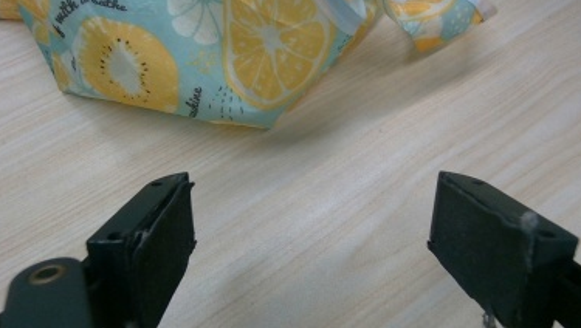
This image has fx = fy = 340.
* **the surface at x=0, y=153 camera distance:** 16.0 cm
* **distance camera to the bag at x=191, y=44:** 14.1 cm
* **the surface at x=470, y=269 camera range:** 8.1 cm
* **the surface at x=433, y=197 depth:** 14.0 cm
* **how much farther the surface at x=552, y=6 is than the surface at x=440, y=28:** 3.9 cm
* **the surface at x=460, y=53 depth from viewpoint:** 18.2 cm
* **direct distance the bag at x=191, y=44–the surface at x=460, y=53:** 14.0 cm
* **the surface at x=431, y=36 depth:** 16.1 cm
